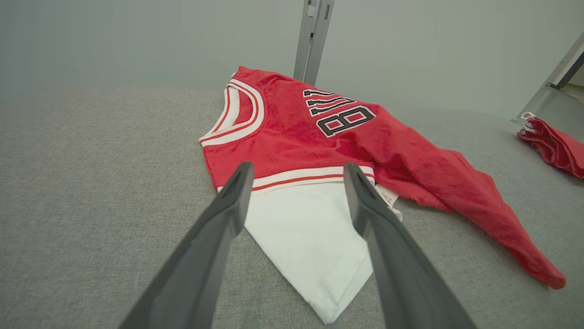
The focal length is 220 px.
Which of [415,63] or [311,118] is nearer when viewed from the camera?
[311,118]

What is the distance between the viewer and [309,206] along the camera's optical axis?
0.208m

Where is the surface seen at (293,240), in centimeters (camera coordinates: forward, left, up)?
(18.3, -0.1, -7.1)

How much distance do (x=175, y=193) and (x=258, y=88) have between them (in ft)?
0.644

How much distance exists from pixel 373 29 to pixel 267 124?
0.544 metres

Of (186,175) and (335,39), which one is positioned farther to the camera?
(335,39)

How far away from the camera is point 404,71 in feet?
2.420

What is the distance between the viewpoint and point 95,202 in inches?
7.25

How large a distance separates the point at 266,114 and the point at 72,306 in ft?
0.829

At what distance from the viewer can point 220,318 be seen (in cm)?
14.0

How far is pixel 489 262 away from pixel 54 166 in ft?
1.406

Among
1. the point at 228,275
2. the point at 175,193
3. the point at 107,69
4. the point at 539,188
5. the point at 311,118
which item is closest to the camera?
the point at 228,275

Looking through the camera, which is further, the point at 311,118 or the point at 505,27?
the point at 505,27

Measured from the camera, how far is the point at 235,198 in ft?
0.261

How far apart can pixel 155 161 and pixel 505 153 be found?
0.527 m

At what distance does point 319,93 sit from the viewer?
0.295 meters

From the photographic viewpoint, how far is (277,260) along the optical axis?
0.555ft

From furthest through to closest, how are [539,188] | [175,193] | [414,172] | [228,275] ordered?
1. [539,188]
2. [414,172]
3. [175,193]
4. [228,275]

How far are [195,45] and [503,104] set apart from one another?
1.178 metres

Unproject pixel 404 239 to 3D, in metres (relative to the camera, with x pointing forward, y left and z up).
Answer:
(0.067, -0.034, -0.026)

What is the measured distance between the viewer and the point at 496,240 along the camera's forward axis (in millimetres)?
206

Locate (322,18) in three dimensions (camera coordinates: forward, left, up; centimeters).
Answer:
(60.5, -8.3, 37.4)

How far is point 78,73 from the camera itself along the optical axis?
1.956ft
